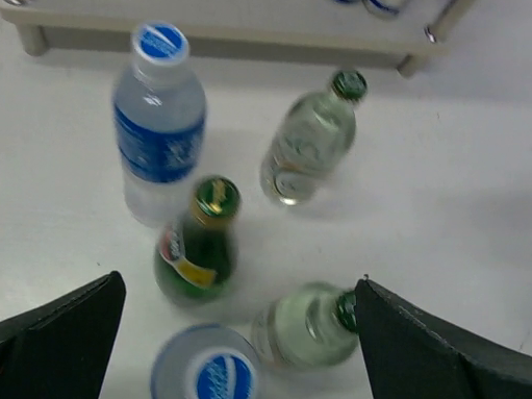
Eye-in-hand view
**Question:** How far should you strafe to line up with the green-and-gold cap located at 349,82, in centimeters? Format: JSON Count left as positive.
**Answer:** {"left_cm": -7.3}

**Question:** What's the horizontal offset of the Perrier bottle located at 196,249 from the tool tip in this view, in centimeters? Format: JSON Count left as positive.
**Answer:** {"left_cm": 3.2}

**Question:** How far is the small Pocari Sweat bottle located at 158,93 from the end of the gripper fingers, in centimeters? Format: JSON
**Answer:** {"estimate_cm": 14.5}

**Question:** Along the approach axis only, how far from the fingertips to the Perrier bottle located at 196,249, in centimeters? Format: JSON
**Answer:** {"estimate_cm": 8.0}

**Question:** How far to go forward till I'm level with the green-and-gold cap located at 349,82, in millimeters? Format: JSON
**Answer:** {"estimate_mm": 197}

